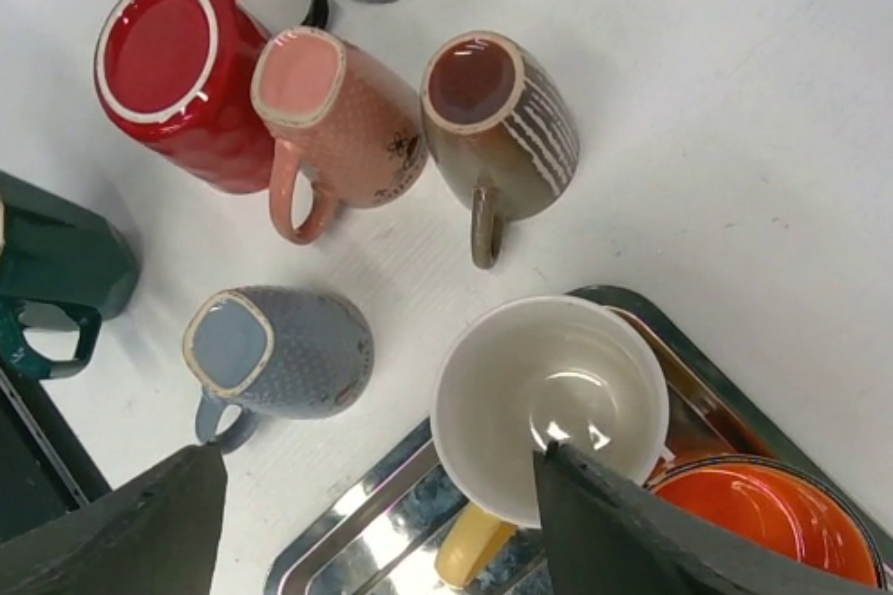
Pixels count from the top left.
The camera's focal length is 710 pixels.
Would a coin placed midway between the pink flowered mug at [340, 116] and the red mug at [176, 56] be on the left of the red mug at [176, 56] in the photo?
no
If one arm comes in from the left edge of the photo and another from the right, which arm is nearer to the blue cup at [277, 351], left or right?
left
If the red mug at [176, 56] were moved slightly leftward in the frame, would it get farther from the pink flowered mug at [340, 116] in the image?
yes
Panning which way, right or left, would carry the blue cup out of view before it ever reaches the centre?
right
